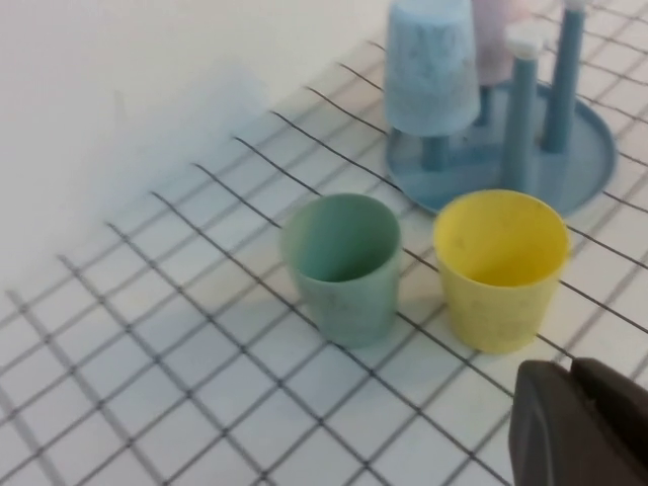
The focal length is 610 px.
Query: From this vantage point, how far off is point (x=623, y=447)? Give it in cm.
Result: ~8.2 cm.
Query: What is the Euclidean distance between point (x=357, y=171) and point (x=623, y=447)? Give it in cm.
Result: ~50.8 cm.
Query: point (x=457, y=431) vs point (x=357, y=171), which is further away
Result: Point (x=357, y=171).
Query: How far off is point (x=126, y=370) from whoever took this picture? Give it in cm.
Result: ~46.7 cm.
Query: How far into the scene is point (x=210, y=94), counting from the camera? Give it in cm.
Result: ~59.4 cm.
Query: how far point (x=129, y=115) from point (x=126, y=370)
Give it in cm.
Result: ~22.4 cm.
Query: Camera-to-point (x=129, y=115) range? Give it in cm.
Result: ~54.2 cm.
